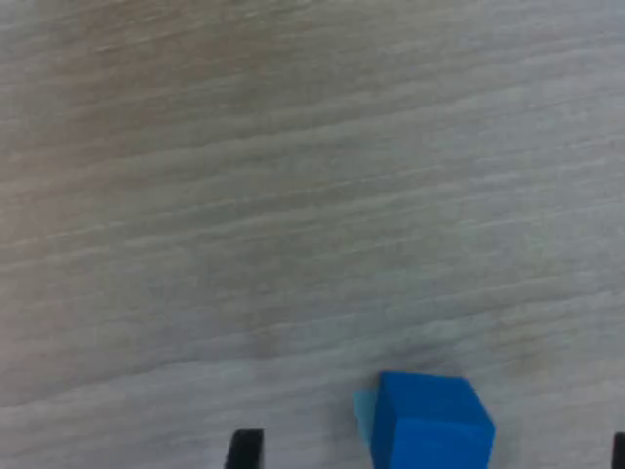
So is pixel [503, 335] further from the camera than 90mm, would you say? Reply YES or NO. YES
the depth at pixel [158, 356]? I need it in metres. 0.169m
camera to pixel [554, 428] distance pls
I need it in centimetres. 17.9cm
